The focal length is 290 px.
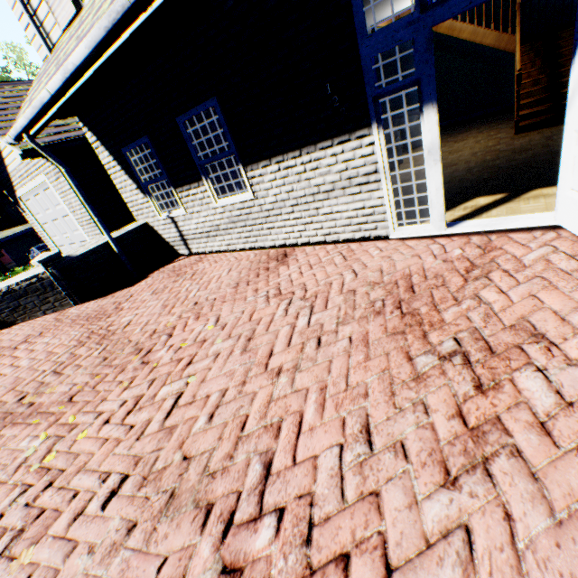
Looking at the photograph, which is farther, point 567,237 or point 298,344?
point 567,237

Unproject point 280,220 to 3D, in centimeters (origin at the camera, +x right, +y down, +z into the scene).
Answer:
(-15, -122, 517)

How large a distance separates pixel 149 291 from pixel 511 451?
5.78 m

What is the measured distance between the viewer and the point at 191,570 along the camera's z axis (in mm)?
1553

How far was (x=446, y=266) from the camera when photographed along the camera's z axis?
10.9 feet

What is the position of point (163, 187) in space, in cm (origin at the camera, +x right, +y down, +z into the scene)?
(-292, -236, 670)

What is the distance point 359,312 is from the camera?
10.1 ft

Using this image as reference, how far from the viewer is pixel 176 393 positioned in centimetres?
283

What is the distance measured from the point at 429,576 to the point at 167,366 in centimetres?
285

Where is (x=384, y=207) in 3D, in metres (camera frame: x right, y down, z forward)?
(1.35, -1.16, 4.10)

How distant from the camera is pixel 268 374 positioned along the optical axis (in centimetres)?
267

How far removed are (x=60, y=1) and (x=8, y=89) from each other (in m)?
6.46

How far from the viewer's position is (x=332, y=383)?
7.74 feet

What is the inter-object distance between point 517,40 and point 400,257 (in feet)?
23.8

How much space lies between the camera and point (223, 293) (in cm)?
454

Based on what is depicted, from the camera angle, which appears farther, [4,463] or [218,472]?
[4,463]

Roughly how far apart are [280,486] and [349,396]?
0.77 meters

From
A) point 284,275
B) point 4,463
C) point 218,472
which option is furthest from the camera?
point 284,275

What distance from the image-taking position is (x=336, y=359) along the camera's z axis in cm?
257

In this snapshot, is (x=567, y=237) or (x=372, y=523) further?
(x=567, y=237)

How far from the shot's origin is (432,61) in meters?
2.99

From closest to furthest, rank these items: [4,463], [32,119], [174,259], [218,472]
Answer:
[218,472] < [4,463] < [32,119] < [174,259]

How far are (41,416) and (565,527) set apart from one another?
14.1 feet
